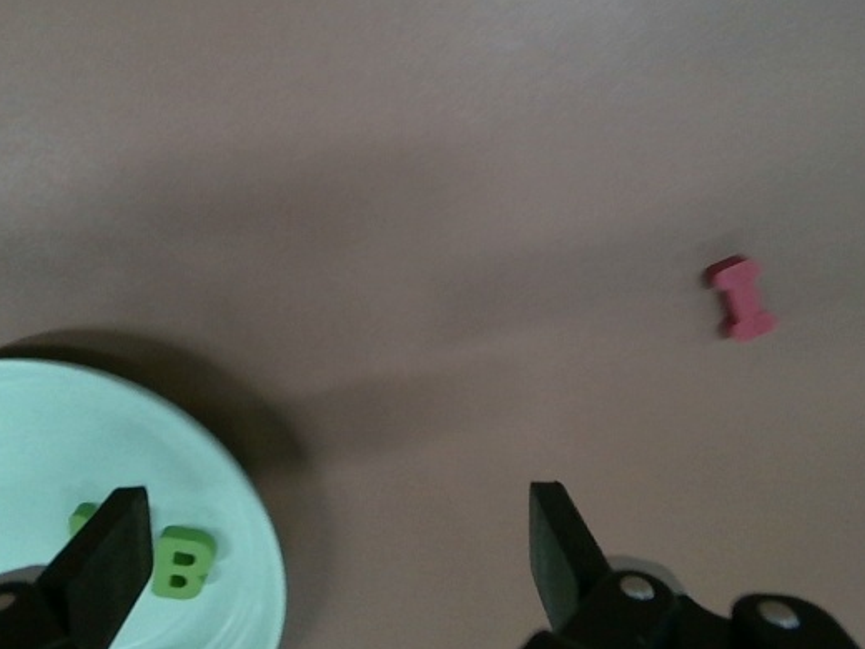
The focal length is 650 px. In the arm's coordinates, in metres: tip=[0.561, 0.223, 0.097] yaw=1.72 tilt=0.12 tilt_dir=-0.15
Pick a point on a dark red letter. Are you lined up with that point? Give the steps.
Dark red letter: pixel (739, 300)
Spot straight below the gripper: (364, 347)
Error right in the image ≈ 0.147 m
Error up in the image ≈ 0.022 m
Image right, in the arm's axes = (cos(yaw), sin(yaw)) = (cos(1.72), sin(1.72)) = (-0.149, 0.989)
Image up, in the arm's axes = (-sin(yaw), cos(yaw)) = (-0.989, -0.149)
Move = error right * image right + error up * image up = 0.147 * (-0.149, 0.989) + 0.022 * (-0.989, -0.149) = (-0.044, 0.142) m
Goal = tip + move = (0.561, 0.223) + (-0.044, 0.142) = (0.517, 0.365) m
Distance to move = sqrt((-0.044)^2 + 0.142^2) = 0.149 m
Lined up (within 0.02 m)? 0.149 >= 0.02, so no
